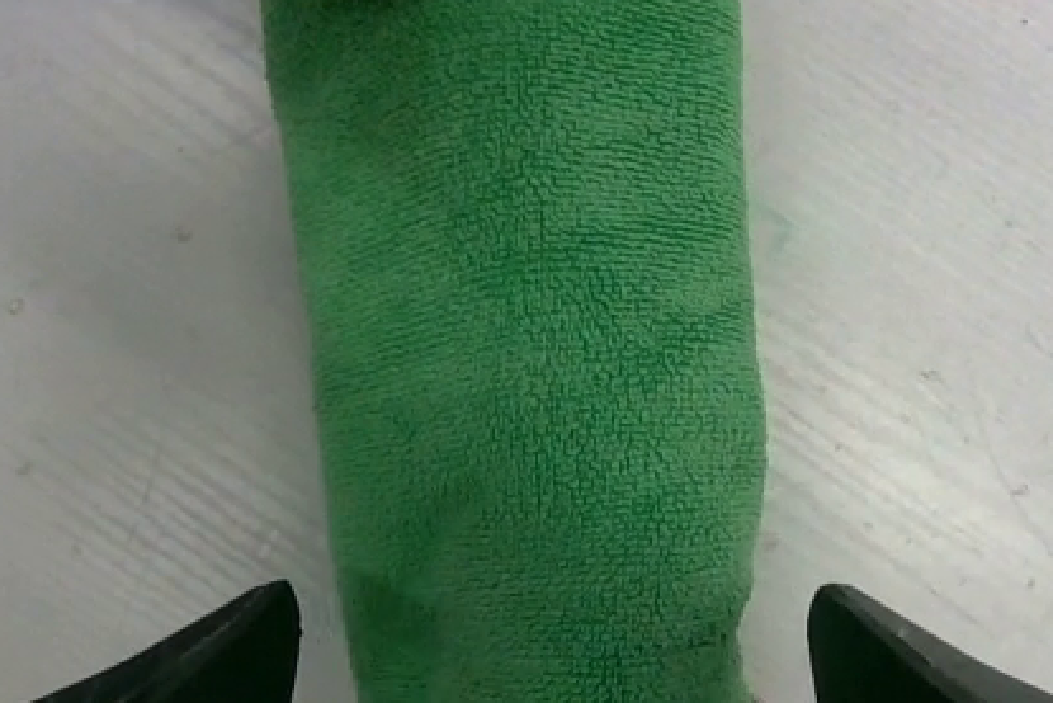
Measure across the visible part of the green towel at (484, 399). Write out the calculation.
True size ≈ 6.7 cm
Opposite edges: (320, 414), (758, 374)
Apparent size = sqrt((758 - 320)^2 + (414 - 374)^2) = 440 px
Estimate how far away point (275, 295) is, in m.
0.20
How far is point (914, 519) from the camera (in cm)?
20.1
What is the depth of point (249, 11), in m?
0.20
